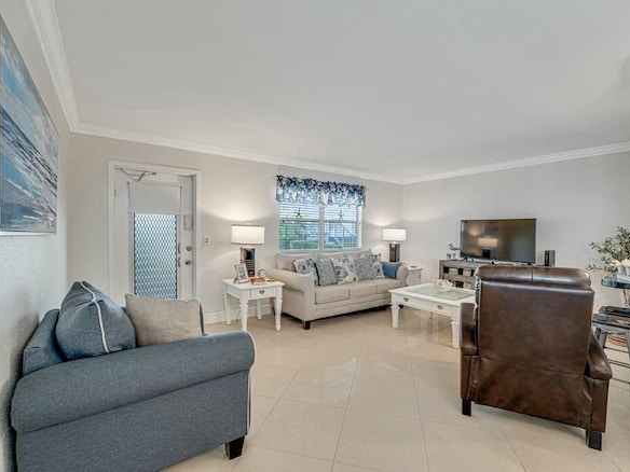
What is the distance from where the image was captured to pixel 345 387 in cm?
254

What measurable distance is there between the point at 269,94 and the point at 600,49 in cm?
221

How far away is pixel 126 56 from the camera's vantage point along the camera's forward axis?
2.08 meters

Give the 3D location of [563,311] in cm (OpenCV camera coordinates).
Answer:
(144, 44, 187)

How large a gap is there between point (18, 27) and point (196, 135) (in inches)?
90.9

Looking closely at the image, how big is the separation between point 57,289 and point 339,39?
109 inches

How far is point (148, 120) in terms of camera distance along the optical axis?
3.18 metres

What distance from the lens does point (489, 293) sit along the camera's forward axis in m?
2.04

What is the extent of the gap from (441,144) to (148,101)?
3348 mm

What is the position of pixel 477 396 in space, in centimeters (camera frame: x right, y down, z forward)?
(109, 108, 216)

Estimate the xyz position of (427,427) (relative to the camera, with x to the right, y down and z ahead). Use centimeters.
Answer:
(72, 123, 205)

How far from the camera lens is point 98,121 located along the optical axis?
3.22m

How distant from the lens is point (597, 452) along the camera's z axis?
73.0 inches

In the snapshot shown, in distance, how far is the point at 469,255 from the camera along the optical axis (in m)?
5.23

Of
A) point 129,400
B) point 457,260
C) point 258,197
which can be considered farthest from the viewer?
point 457,260

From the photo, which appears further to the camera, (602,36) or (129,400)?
(602,36)

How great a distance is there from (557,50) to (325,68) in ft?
4.73

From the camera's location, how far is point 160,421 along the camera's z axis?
4.84 ft

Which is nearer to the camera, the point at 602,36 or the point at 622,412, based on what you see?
the point at 602,36

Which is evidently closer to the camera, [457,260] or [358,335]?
[358,335]

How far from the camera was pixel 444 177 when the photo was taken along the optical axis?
584cm

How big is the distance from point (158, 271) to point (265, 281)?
133 centimetres

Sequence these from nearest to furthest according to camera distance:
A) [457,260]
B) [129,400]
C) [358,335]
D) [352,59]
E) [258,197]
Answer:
[129,400] < [352,59] < [358,335] < [258,197] < [457,260]
